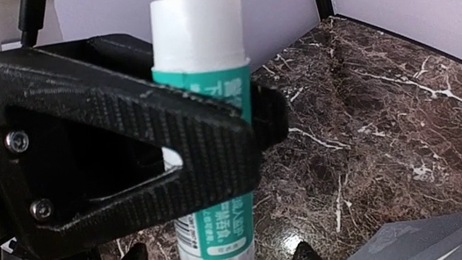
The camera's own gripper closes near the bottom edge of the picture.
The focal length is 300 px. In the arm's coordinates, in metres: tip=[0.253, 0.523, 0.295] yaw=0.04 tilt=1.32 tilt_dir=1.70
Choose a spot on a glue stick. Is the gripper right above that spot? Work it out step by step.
Glue stick: pixel (202, 38)
Spot straight below the gripper: (220, 257)
Offset right in the picture: about 0.021 m, after correcting for the viewing angle (in raw pixels, the point is left of the landing spot)
Offset up in the picture: about 0.020 m
Picture right, in the arm's axes = (cos(yaw), sin(yaw)) = (cos(0.04), sin(0.04)) = (0.999, 0.040)
Picture up, in the arm's axes = (-sin(yaw), cos(yaw)) = (-0.040, 0.999)
Move = offset right * picture right + offset up * picture up = 0.021 * (0.999, 0.040) + 0.020 * (-0.040, 0.999) = (0.020, 0.021) m
Goal = tip + move = (0.253, 0.523) + (0.020, 0.021) = (0.273, 0.544) m
Distance to move = sqrt(0.020^2 + 0.021^2) = 0.029 m
Lined up (within 0.02 m)? 0.029 >= 0.02, so no
